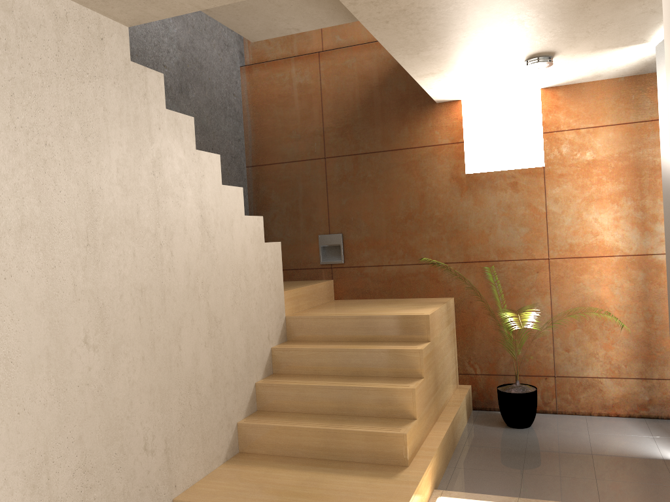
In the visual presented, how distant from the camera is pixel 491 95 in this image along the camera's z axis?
4.58 m

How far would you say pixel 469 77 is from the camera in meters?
4.02

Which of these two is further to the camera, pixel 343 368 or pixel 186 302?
pixel 343 368

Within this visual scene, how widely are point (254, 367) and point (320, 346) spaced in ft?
1.54

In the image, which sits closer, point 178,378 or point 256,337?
point 178,378

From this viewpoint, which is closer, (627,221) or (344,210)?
(627,221)

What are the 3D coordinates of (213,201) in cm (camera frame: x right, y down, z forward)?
(-71, -29, 339)

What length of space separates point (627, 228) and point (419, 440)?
90.0 inches

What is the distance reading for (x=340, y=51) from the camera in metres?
5.02

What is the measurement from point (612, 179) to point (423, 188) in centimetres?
141

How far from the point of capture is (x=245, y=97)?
5.37 m

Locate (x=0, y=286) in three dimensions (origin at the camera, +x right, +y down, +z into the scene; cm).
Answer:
(-119, 13, 206)

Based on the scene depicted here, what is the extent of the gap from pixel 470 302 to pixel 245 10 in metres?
2.78

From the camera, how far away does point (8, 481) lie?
81.0 inches

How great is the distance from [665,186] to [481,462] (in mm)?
2016

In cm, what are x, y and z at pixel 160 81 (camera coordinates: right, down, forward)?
(-89, -87, 298)

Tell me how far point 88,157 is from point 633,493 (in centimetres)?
322

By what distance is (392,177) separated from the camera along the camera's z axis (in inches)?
193

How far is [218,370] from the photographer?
3.35 metres

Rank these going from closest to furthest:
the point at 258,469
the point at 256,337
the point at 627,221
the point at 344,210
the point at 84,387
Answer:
the point at 84,387 < the point at 258,469 < the point at 256,337 < the point at 627,221 < the point at 344,210

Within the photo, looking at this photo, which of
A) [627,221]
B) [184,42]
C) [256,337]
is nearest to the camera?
[256,337]

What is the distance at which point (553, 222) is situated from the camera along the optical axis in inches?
176

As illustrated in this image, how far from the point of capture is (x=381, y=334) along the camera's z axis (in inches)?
155
